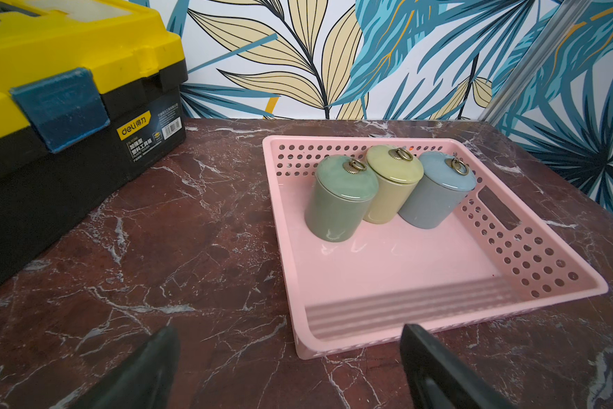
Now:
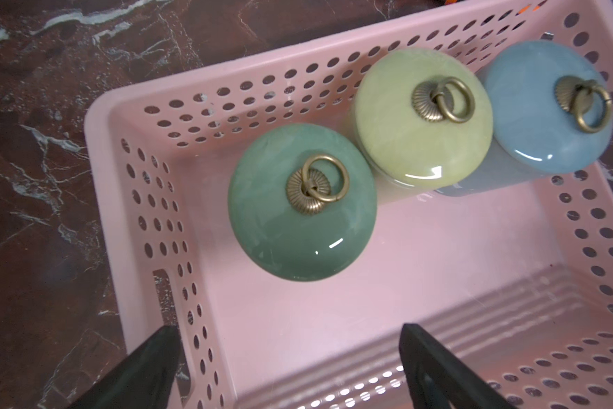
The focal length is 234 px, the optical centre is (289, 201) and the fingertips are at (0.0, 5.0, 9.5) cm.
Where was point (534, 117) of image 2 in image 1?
[440, 168]
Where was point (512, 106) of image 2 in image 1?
[430, 165]
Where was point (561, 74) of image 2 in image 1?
[446, 158]
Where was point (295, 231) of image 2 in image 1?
[347, 177]
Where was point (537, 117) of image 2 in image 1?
[440, 168]
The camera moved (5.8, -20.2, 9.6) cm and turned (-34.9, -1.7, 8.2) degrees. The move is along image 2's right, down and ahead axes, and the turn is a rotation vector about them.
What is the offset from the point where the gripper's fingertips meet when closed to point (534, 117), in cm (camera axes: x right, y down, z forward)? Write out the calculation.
Match in image 1: (440, 168)
Lens distortion: small
Without the rotation = (440, 168) rotated by (34.9, 1.7, -8.2) degrees = (492, -57)
Shift in y = -57 - 117 = -174 px
Pixels from centre = -57 - 201 = -258 px
Depth = (focal length * move down - pixels from centre * move ahead) / shift = (234 * (-20.2) - (-258) * 9.6) / (-174) = (-4726.8 - (-2476.8)) / (-174) = -2250 / (-174) = 12.9 cm
Right of the camera ≈ 13.6 cm
Down from the camera ≈ -4.4 cm
Offset = (right, down, depth) - fingertips = (13.6, -4.4, 12.9) - (0.0, 5.0, 9.5) = (13.6, -9.4, 3.4) cm
Is that point where the fingertips would close? no
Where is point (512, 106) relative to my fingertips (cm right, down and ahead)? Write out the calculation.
Match in image 1: (430, 165)
Lens distortion: small
Without the rotation = (430, 165) rotated by (34.9, 1.7, -8.2) degrees = (479, -61)
Shift in y = -61 - 106 = -167 px
Pixels from centre = -61 - 201 = -262 px
Depth = (focal length * move down - pixels from centre * move ahead) / shift = (234 * (-20.2) - (-262) * 9.6) / (-167) = (-4726.8 - (-2515.2)) / (-167) = -2211.6 / (-167) = 13.2 cm
Right of the camera ≈ 12.7 cm
Down from the camera ≈ -5.1 cm
Offset = (right, down, depth) - fingertips = (12.7, -5.1, 13.2) - (0.0, 5.0, 9.5) = (12.7, -10.1, 3.7) cm
Is that point where the fingertips would close? no
